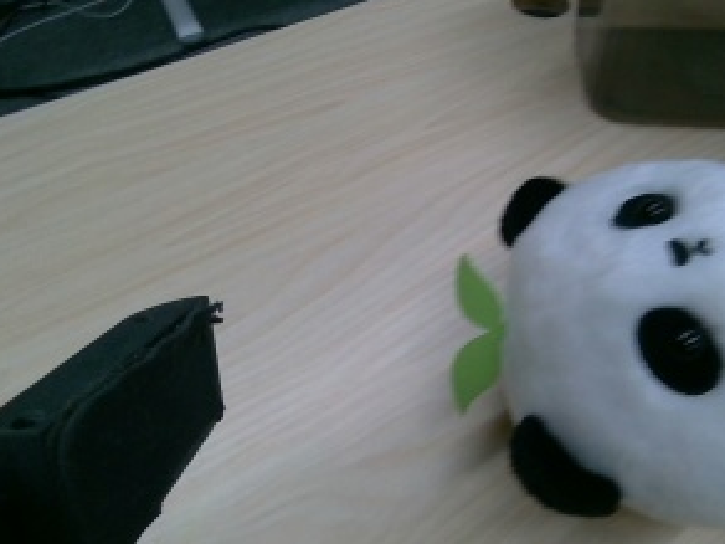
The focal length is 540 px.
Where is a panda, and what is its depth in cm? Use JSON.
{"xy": [659, 247], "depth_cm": 17.0}
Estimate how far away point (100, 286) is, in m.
0.285
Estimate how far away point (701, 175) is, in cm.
18.3
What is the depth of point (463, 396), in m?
0.214
